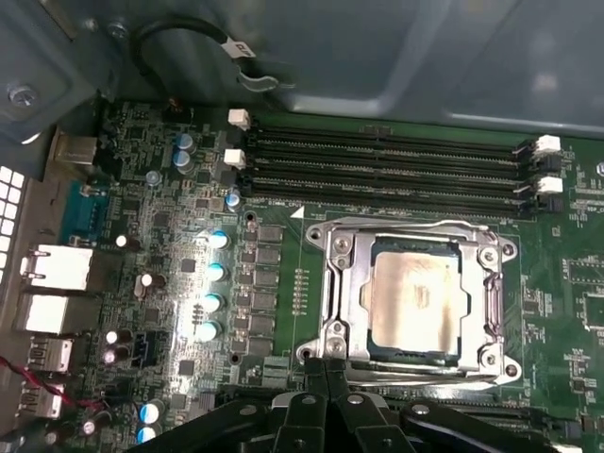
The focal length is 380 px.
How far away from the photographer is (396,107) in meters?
0.184

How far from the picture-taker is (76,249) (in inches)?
5.81

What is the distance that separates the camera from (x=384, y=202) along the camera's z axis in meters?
0.183

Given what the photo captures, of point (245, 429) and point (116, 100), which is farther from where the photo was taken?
point (116, 100)

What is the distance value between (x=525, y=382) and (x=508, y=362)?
0.012m

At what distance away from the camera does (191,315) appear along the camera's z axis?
0.172 m

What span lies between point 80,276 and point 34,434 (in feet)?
0.226

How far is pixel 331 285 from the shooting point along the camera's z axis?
0.564 feet

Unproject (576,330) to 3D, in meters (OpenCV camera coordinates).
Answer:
(0.131, 0.047, 0.175)

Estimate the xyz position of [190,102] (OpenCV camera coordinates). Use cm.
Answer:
(-5.6, -6.6, 19.2)

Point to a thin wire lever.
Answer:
(405,223)

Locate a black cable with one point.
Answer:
[187,23]

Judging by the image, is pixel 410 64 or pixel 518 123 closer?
pixel 410 64

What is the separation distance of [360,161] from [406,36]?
0.061 metres

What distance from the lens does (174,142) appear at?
0.617 ft

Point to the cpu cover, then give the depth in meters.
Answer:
(346, 284), 0.171 meters

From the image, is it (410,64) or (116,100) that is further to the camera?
(116,100)

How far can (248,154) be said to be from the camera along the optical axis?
0.177 metres

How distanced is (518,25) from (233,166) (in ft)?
0.404

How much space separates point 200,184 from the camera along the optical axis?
0.604 ft
